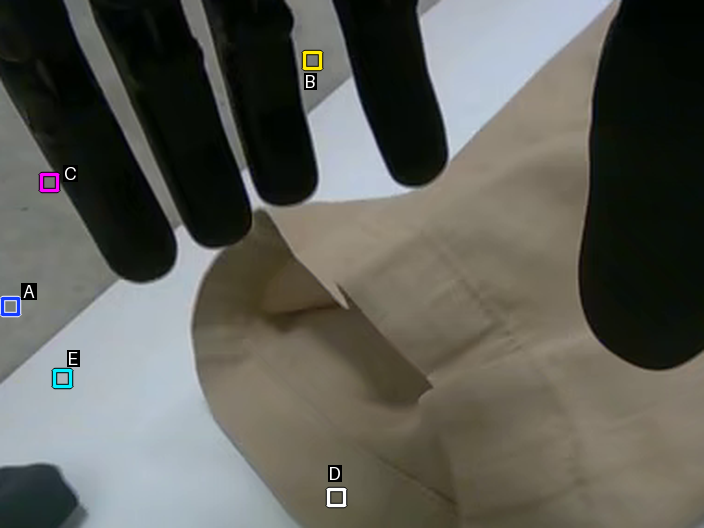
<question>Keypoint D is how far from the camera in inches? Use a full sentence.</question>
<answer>The scene depth at keypoint D is 8.9in.</answer>
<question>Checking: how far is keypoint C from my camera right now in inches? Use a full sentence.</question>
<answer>In this image, the depth of keypoint C is roughly 22.2in.</answer>
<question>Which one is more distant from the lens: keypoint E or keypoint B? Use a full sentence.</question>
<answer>Of keypoint E and keypoint B, the more remote from the camera is keypoint B.</answer>
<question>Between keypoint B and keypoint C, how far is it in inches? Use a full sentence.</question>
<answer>Keypoint C and keypoint B sit about 10.8in from each other.</answer>
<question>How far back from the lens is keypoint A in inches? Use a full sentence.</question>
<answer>In this image, the depth of keypoint A is roughly 21.7in.</answer>
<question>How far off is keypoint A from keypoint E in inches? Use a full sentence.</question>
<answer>The Euclidean distance from keypoint E to keypoint A measures 4.4in.</answer>
